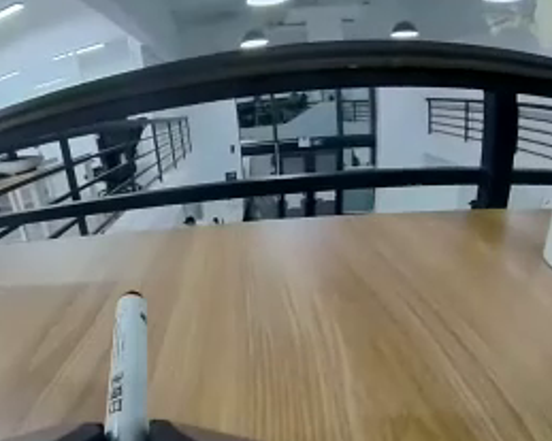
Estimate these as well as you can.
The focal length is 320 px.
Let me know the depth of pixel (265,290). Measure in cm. 31.4 cm.
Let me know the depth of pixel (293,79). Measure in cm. 56.4 cm.
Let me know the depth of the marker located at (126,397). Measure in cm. 9.9 cm.
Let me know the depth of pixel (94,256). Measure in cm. 39.2 cm.
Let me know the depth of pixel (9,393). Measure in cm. 15.5 cm.
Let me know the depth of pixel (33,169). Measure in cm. 186.8 cm.
